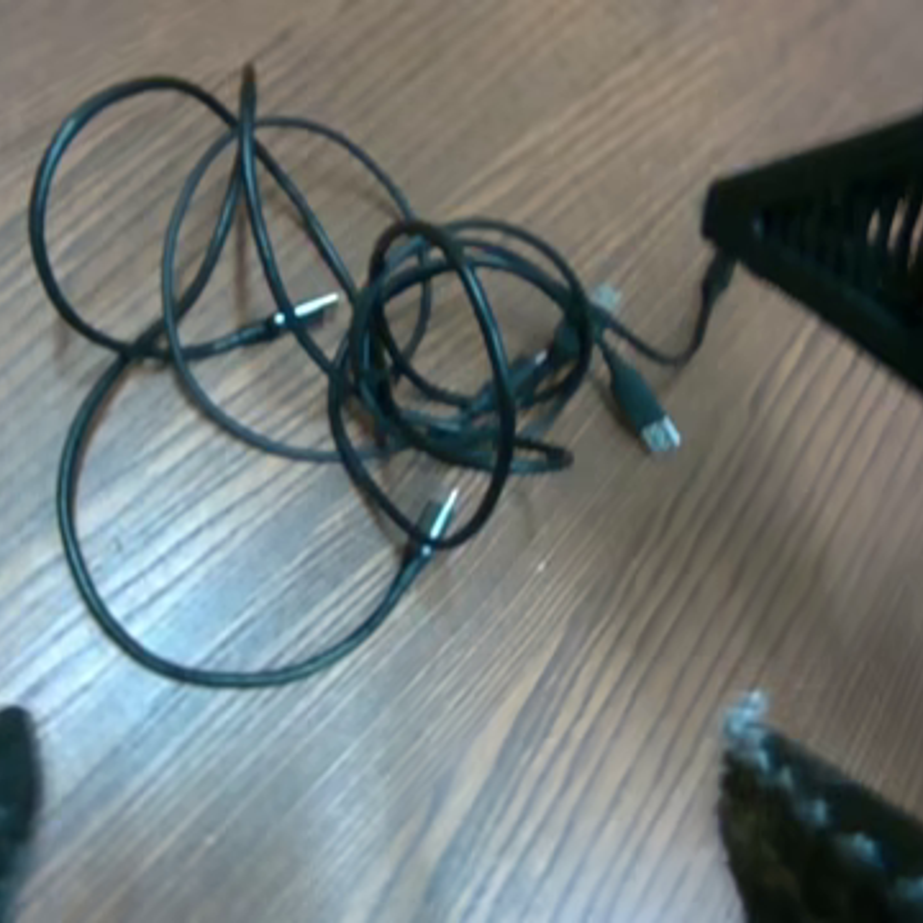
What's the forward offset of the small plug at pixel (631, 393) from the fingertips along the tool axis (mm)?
260 mm
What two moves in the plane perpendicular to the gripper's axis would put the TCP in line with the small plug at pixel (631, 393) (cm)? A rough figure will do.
10 cm to the right, 6 cm down
